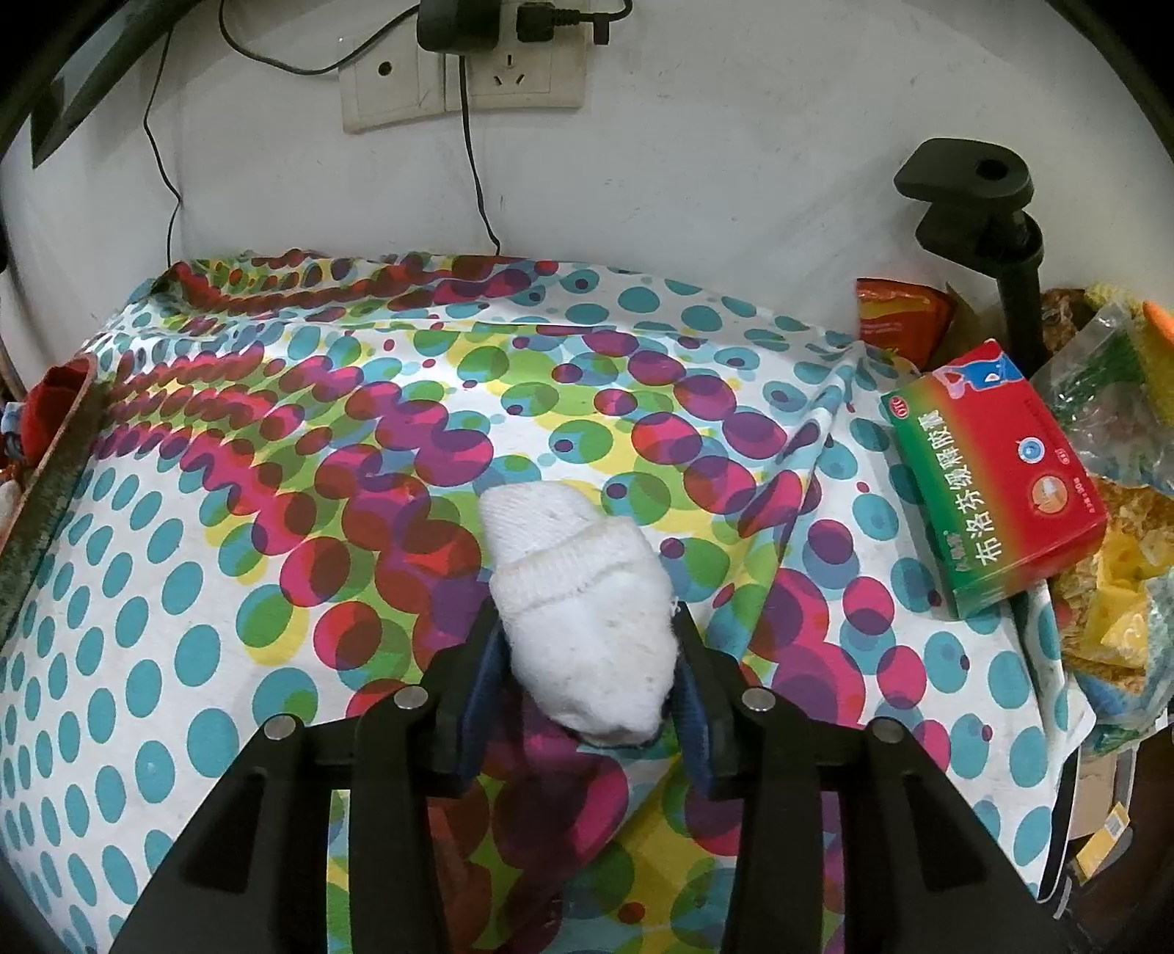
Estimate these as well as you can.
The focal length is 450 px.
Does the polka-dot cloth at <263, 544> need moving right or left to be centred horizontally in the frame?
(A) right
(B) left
(A)
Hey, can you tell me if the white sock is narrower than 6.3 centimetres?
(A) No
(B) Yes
(B)
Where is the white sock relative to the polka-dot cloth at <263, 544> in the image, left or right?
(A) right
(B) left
(A)
